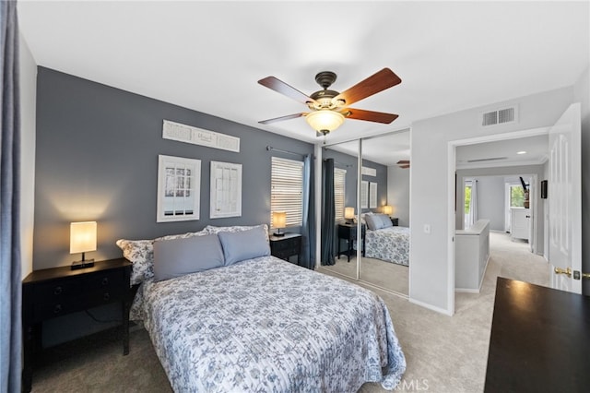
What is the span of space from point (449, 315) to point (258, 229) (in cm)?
266

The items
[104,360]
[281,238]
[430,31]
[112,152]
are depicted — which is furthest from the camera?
[281,238]

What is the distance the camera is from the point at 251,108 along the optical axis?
2.92 m

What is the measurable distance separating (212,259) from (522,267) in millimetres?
6114

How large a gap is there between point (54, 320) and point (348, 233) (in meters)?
4.17

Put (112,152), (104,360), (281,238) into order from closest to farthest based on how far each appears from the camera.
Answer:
(104,360)
(112,152)
(281,238)

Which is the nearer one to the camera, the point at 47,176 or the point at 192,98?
the point at 47,176

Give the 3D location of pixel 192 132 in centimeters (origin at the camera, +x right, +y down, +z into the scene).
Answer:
(-134, -84, 299)

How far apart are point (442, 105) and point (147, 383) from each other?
13.0 feet

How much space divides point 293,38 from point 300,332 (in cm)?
198

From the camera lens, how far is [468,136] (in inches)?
108

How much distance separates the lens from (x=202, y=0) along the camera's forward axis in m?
1.35

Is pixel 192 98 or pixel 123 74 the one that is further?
pixel 192 98

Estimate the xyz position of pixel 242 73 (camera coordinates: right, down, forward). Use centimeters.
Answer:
(-48, -114, 212)

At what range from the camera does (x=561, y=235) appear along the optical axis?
1748 mm

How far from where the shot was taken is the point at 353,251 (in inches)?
189

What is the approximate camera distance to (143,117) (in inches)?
104

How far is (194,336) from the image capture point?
4.58 ft

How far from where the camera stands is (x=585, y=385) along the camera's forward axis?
2.31 ft

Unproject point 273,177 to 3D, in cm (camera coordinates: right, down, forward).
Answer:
(-38, -33, 398)

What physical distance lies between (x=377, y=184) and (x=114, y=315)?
4.13 m

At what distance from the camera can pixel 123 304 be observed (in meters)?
2.12

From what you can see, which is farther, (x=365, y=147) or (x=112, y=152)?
(x=365, y=147)
